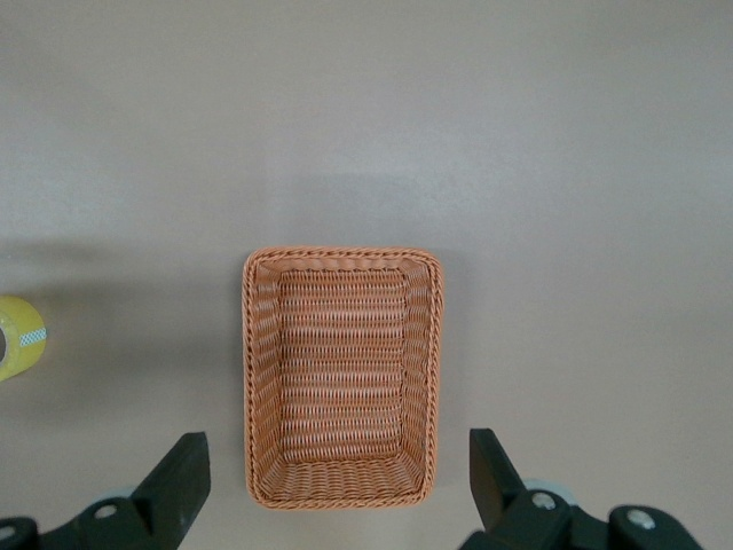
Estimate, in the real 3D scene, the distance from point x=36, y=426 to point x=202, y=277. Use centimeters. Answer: 30.7 cm.
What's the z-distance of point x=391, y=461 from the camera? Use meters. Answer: 0.622 m.
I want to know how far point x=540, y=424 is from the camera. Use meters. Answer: 0.632 m.
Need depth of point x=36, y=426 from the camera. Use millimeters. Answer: 593 mm.
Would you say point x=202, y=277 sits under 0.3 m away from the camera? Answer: No.
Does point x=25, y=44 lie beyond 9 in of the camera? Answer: Yes.
